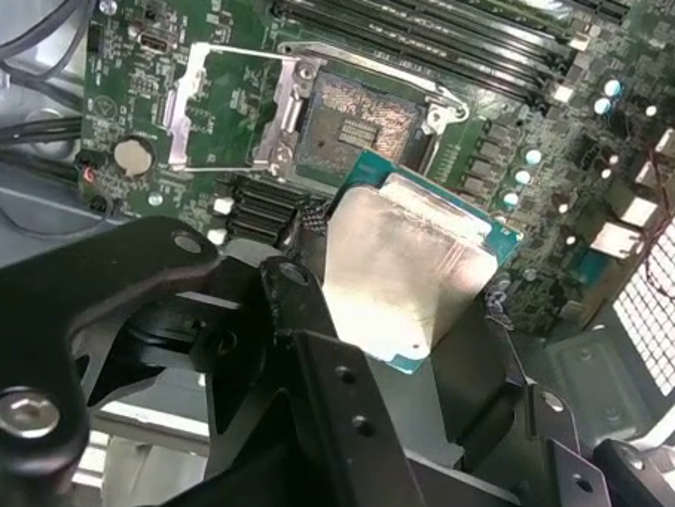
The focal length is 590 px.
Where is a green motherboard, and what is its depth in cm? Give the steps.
Location: (522, 84)
Edge pixels: (82, 146), (650, 146)
Apparent span = 650 - 82 = 568 px
Real span ~ 30.5 cm
Distance from the camera = focal length * real span / apparent span = 590 * 30.5 / 568 = 31.7 cm
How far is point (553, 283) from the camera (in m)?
0.366
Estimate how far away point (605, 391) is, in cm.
29.3
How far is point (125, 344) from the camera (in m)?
0.100
